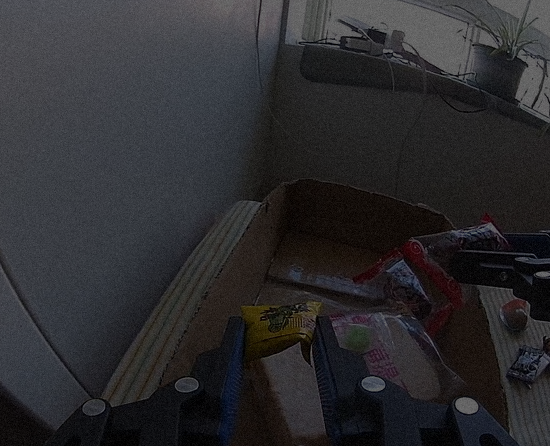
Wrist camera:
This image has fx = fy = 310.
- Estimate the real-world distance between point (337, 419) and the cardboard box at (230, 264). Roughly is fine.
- ~13 centimeters.
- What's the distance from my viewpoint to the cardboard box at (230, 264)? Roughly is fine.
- ~19 centimeters.
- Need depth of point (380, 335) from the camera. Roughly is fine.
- ~16 centimeters.
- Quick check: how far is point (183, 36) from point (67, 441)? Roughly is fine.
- ~27 centimeters.
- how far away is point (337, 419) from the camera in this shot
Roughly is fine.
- ~7 centimeters.
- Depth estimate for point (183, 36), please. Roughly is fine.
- ~22 centimeters.
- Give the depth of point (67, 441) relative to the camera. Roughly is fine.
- ~5 centimeters.
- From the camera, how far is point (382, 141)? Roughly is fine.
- ~62 centimeters.
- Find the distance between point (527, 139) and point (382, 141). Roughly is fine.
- ~37 centimeters.
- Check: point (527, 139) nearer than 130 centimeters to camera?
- Yep.
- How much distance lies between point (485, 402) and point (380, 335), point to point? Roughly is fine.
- ~8 centimeters.
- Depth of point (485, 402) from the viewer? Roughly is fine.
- ~12 centimeters.
